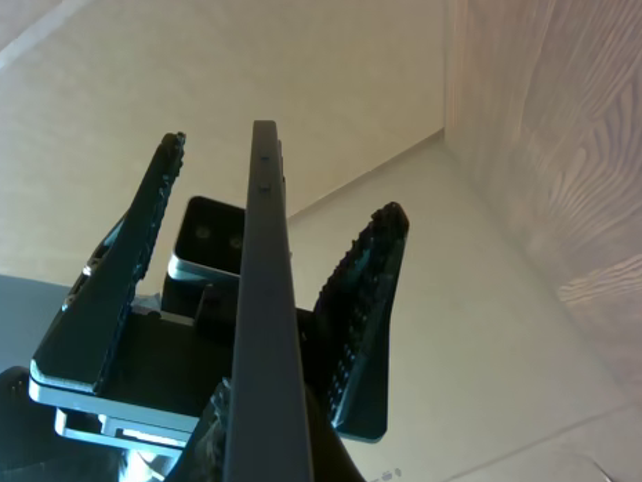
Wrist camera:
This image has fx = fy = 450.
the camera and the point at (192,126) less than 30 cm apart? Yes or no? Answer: no
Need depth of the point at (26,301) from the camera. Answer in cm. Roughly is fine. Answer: 196 cm from the camera.
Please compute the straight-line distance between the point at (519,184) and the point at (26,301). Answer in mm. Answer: The distance is about 2121 mm.
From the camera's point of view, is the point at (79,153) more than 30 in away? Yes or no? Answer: no
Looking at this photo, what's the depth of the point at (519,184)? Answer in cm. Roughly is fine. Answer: Its depth is about 72 cm.
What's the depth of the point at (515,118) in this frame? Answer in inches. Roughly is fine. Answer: I'd say 23 in.
